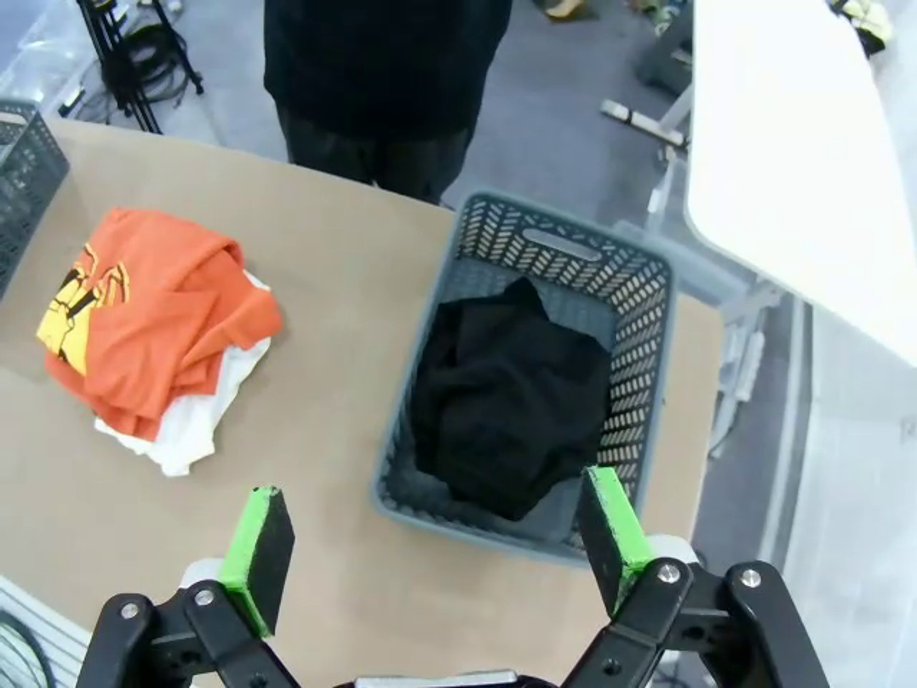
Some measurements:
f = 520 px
<question>Is the basket at (x=606, y=287) or the black cloth at (x=510, y=387) the nearer one?</question>
<answer>the black cloth</answer>
<question>In the real world, how wide is the black cloth at (x=510, y=387) in centimeters?</question>
<answer>about 16.1 centimeters</answer>
<question>Along the viewing direction, how far away is the black garment at (x=393, y=70) in centimeters?</question>
<answer>about 59.2 centimeters</answer>
